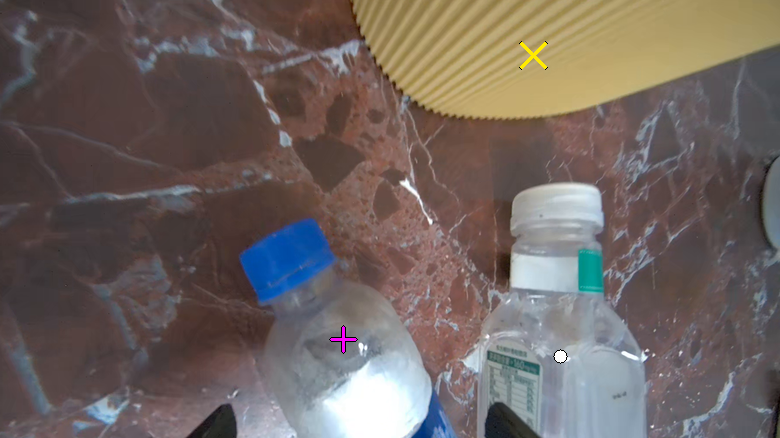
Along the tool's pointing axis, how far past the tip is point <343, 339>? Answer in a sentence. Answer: Point <343, 339> lies ahead of the gripper tips, along the gripper axis, by 0.5 inches.
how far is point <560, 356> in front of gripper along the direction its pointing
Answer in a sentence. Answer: Measured along the approach axis, the fingertips are short of point <560, 356> by 1.1 inches.
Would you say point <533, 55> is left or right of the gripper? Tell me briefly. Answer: To reach point <533, 55>, the hand has to go right.
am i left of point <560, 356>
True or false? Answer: true
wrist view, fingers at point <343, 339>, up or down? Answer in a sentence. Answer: As shown by the wrist cam, the gripper reaches point <343, 339> in aim by moving up.
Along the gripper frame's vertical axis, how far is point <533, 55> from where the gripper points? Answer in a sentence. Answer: In the wrist view, the vertical jog that puts the tool tip in line with point <533, 55> is 3.9 inches up.
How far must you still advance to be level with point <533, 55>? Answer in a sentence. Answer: To be level with point <533, 55>, the gripper must still advance 2.1 inches.
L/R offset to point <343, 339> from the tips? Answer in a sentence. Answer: To be in line with point <343, 339>, the fingertips should slide 0.2 inches left.
